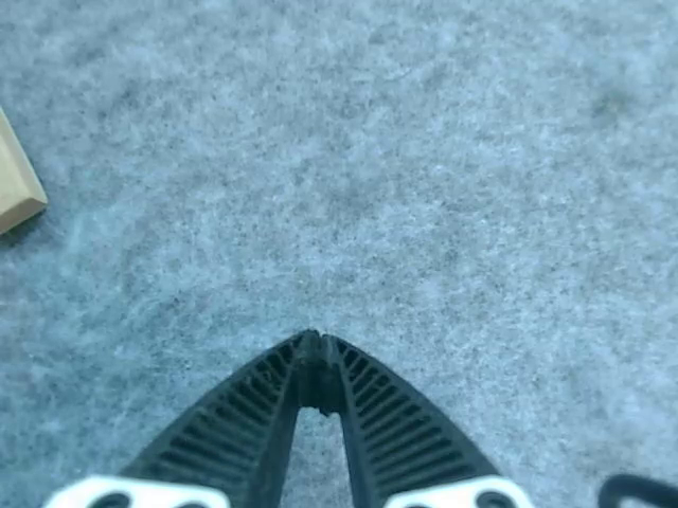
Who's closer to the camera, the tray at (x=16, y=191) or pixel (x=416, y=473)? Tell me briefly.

That would be pixel (x=416, y=473).

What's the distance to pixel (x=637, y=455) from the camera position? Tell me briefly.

Around 12.6 centimetres.

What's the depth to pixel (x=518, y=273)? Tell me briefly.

Looks like 13.5 centimetres.

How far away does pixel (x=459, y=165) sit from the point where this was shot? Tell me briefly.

The camera is 14.1 centimetres from pixel (x=459, y=165).

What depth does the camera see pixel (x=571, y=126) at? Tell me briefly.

Close to 14.0 centimetres.

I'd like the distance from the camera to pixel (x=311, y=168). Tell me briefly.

I'd estimate 14.2 centimetres.

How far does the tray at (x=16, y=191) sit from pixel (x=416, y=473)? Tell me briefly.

13.1 centimetres

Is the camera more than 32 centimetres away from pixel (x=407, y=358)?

no

